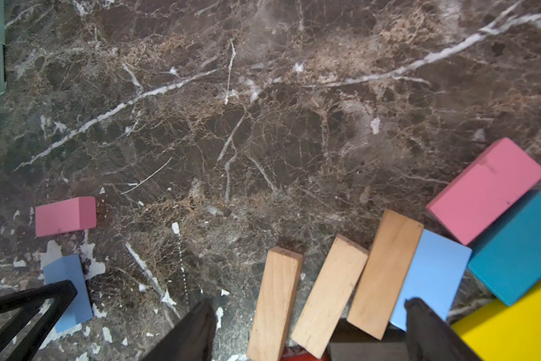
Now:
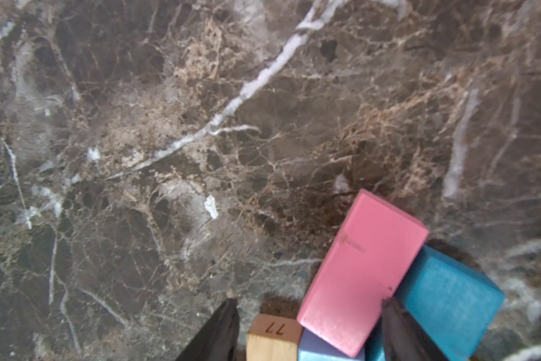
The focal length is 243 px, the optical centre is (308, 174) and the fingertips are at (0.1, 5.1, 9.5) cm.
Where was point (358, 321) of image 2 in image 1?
[476, 219]
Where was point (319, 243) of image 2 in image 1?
[450, 171]
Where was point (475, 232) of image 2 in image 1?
out of view
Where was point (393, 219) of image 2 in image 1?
[523, 158]
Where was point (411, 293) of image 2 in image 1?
[518, 214]
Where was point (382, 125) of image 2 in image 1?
[521, 105]
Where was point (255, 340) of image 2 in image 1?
[392, 214]
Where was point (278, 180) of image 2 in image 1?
[433, 120]
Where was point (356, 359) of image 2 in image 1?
[467, 246]
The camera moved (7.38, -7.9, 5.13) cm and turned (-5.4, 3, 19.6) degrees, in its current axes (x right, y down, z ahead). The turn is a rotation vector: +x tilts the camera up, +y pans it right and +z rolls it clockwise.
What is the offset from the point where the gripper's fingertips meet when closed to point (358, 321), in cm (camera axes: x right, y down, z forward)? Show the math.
Same point in image 1: (476, 219)
Lens distortion: small
Without the rotation = (476, 219) rotated by (5.4, -3, -19.6) degrees = (459, 141)
Parallax in y = 141 - 321 = -180 px
Pixels from centre = 141 - 174 = -33 px
Depth = (focal length × move down - pixels from centre × move ahead) / parallax = (243 × (-7.9) - (-33) × 5.13) / (-180) = (-1919.7 - (-169.29)) / (-180) = -1750.41 / (-180) = 9.7 cm
Right of the camera ≈ 2.0 cm
Down from the camera ≈ 5.5 cm
From the fingertips = (right, down, depth) - fingertips = (2.0, 5.5, 9.7) - (0.1, 5.1, 9.5) = (1.9, 0.4, 0.2) cm
Between the fingers? yes
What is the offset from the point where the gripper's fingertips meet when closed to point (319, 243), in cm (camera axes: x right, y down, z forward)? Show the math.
Same point in image 1: (450, 171)
Lens distortion: small
Without the rotation = (450, 171) rotated by (5.4, -3, -19.6) degrees = (423, 104)
Parallax in y = 104 - 243 = -139 px
Pixels from centre = 104 - 174 = -70 px
Depth = (focal length × move down - pixels from centre × move ahead) / parallax = (243 × (-7.9) - (-70) × 5.13) / (-139) = (-1919.7 - (-359.1)) / (-139) = -1560.6 / (-139) = 11.2 cm
Right of the camera ≈ 0.5 cm
Down from the camera ≈ 3.0 cm
From the fingertips = (right, down, depth) - fingertips = (0.5, 3.0, 11.2) - (0.1, 5.1, 9.5) = (0.4, -2.1, 1.7) cm
Between the fingers? no
